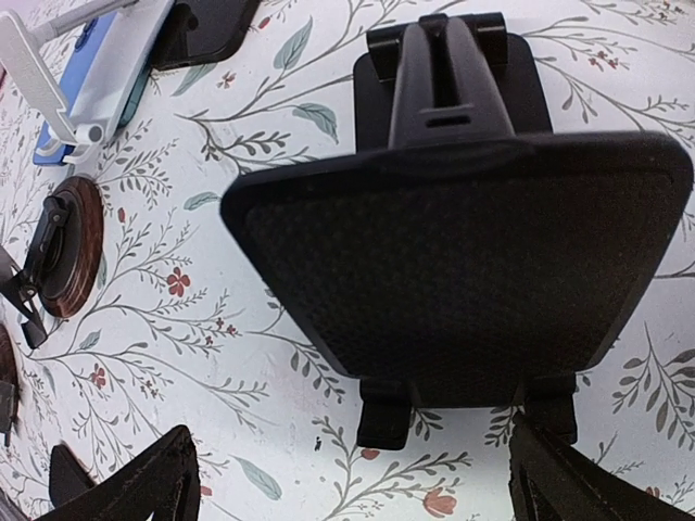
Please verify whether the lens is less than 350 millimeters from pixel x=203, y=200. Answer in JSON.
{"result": true}
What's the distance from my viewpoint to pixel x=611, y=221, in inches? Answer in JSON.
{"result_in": 1.6}
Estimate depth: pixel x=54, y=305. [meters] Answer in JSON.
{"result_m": 0.181}
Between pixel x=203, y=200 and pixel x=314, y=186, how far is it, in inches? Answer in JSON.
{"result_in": 5.1}
